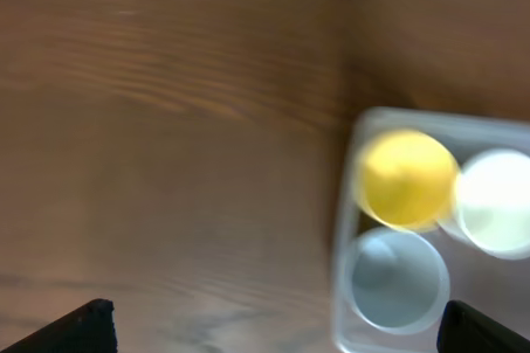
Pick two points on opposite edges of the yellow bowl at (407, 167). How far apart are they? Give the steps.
Real size ≈ 7.3 cm
Edges: (394, 226), (416, 131)
Size in pixels = sqrt((416 - 394)^2 + (226 - 131)^2) = 98 px
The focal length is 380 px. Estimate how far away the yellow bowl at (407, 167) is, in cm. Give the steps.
Distance from the camera = focal length * real size / size in pixels = 380 * 7.3 / 98 = 28.3 cm
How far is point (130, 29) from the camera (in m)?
0.391
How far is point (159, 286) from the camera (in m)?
0.374
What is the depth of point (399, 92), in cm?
38.6
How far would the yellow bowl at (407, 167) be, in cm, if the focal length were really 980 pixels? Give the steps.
Distance from the camera = focal length * real size / size in pixels = 980 * 7.3 / 98 = 73.0 cm
